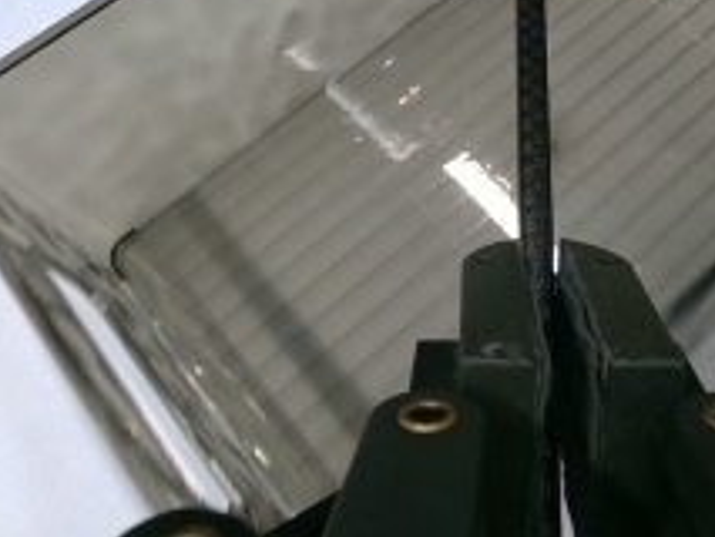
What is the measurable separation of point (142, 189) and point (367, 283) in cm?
7.9

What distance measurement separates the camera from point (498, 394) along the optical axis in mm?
73

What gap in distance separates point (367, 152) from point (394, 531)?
19.7 cm

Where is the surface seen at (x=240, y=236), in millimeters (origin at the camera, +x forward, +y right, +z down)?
(242, -36, -10)

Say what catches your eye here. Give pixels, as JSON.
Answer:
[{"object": "black chopstick", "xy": [528, 45]}]

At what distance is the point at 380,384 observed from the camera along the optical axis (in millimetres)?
211

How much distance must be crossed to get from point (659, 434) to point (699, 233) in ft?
0.511

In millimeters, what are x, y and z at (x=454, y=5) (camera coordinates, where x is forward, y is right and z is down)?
(258, 36, -95)

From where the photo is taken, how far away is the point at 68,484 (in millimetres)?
224

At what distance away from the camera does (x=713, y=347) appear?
0.623ft

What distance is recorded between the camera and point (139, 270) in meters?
0.246

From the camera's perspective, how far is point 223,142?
0.815 ft

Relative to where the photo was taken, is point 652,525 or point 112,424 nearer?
point 652,525

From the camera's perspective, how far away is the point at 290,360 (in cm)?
22.1

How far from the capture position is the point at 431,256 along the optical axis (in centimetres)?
22.2

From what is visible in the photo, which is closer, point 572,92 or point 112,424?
point 112,424

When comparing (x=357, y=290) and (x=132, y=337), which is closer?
(x=132, y=337)
